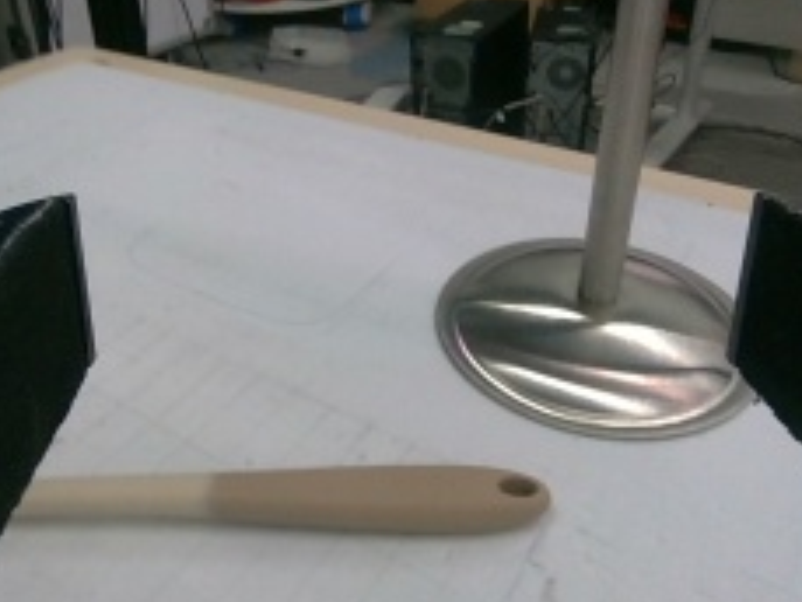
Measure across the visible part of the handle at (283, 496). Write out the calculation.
Real span ≈ 1.9 cm
Opposite edges: (283, 470), (283, 526)
Span in pixels = 526 - 470 = 56 px
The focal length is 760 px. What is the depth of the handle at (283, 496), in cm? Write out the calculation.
Depth = focal length × real span / span in pixels = 760 × 1.9 / 56 = 25.8 cm
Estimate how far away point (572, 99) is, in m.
1.758
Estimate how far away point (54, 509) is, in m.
0.279
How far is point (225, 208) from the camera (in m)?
0.479
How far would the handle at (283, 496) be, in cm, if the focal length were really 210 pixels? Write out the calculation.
Depth = focal length × real span / span in pixels = 210 × 1.9 / 56 = 7.1 cm
